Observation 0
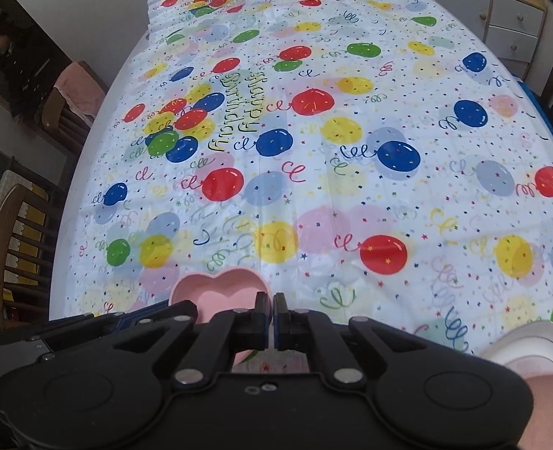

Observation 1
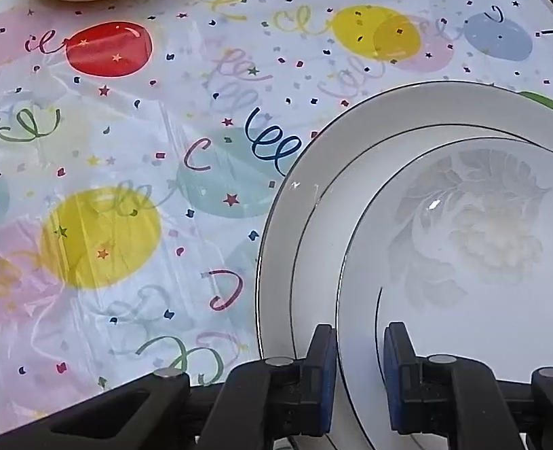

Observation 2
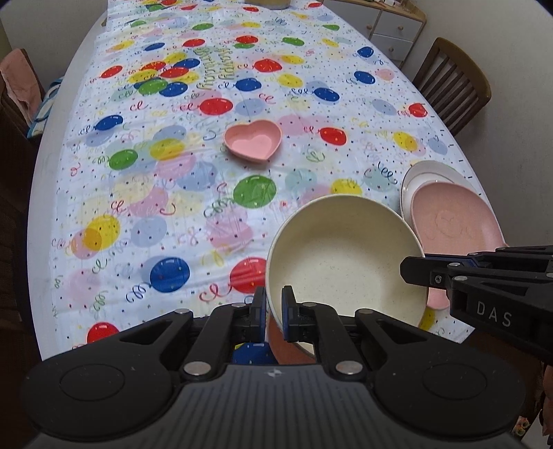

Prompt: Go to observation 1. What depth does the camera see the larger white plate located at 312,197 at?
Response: The distance between the lens and the larger white plate located at 312,197 is 0.175 meters.

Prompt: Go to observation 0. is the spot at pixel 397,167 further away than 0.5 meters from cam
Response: no

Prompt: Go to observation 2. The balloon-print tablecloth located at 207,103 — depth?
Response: Measured from the camera, the balloon-print tablecloth located at 207,103 is 0.360 meters away.

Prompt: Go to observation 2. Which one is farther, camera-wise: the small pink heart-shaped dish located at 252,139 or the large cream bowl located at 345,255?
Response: Comparing the large cream bowl located at 345,255 and the small pink heart-shaped dish located at 252,139, the more distant object is the small pink heart-shaped dish.

